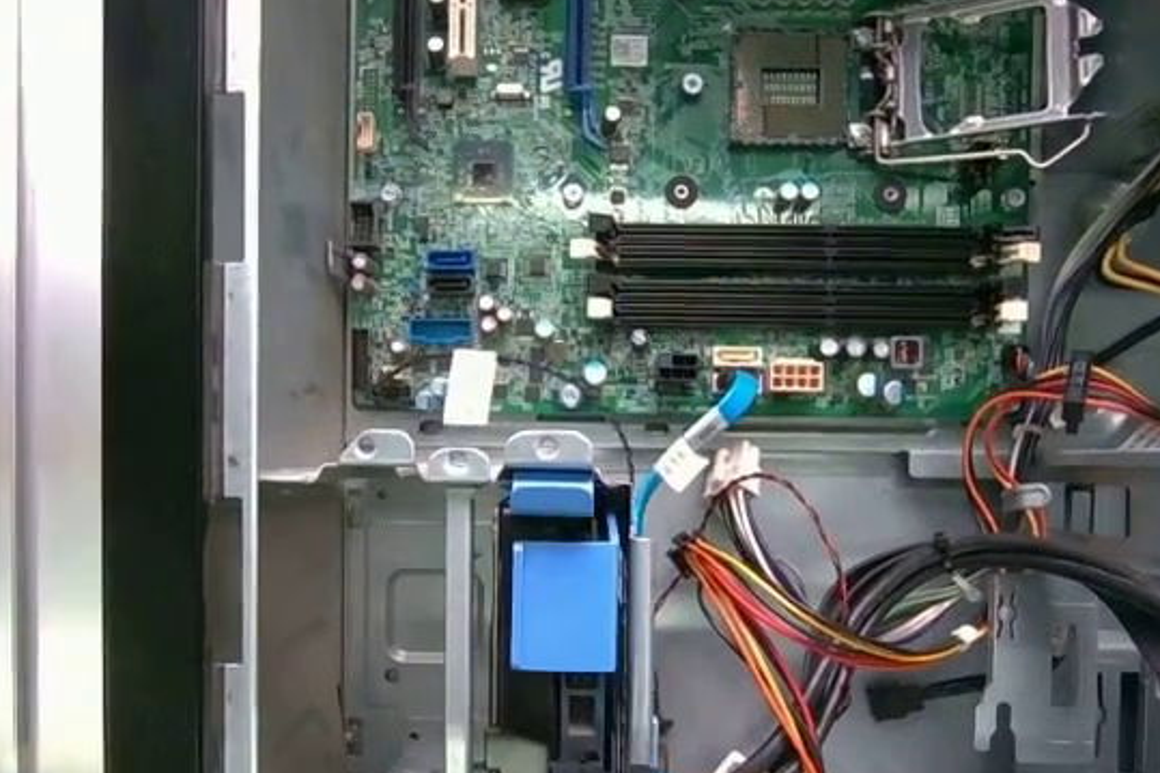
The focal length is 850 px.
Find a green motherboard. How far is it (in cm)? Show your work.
Pixel: (601, 110)
Edge pixels: (351, 184), (1029, 184)
Size in the image = 1029 − 351 = 678 px
Actual size ≈ 24.3 cm
Distance = focal length × actual size / size in the image = 850 × 24.3 / 678 = 30.5 cm
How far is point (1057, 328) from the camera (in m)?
0.293
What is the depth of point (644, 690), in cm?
18.0
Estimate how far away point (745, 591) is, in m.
0.254
